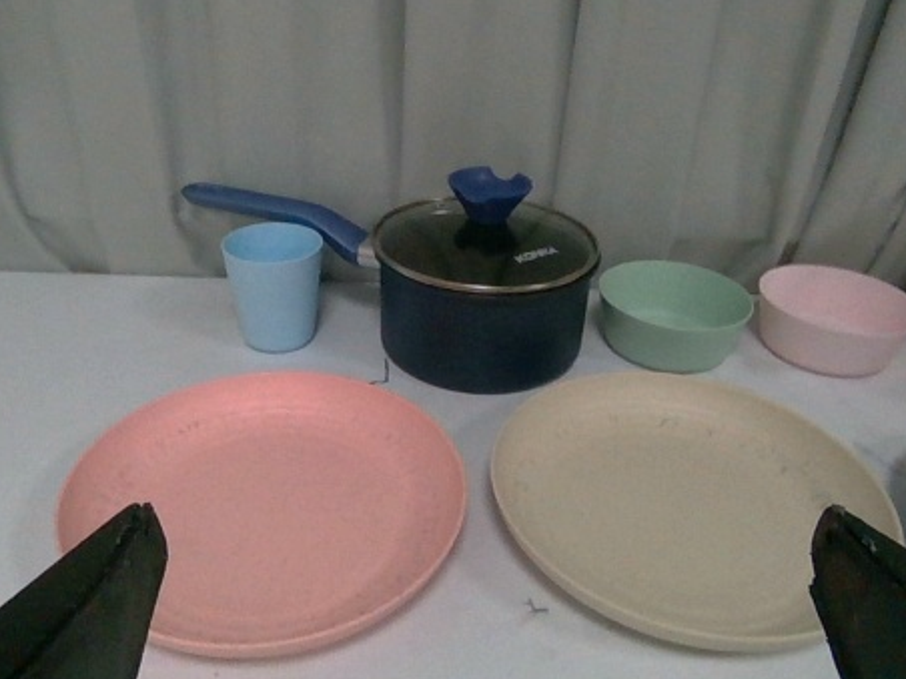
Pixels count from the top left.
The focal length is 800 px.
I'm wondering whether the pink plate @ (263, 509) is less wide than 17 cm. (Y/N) N.
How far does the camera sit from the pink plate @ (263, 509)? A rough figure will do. 47 cm.
